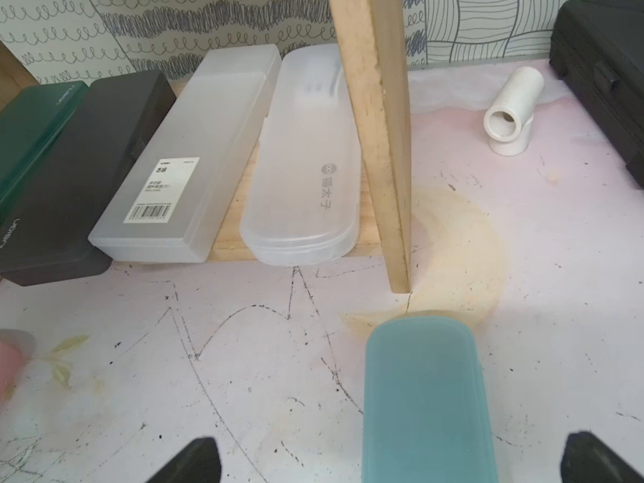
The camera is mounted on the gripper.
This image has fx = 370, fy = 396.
1. In this picture, how far from the camera is pixel (520, 447) in centimeters? No need to be exact.
about 20 cm
2. Distance from camera: which is greater, the black case @ (83, 179) or the blue case @ (427, 435)?
the black case
3. depth of the barcode label @ (185, 162)
Answer in centimeters. No need to be exact.
about 29 cm
4. what's the gap in depth from pixel (364, 15) to pixel (537, 459)
Answer in centimeters. No need to be exact.
about 6 cm
5. Depth of pixel (177, 249) from the viewer in centimeters? No need to be exact.
about 25 cm
6. Any idea how far the barcode label @ (185, 162) is from the black case @ (83, 179) in centimeters? No need to be exact.
about 8 cm
7. Estimate the camera's range to pixel (145, 233). Answer in centimeters. No need to be exact.
about 25 cm
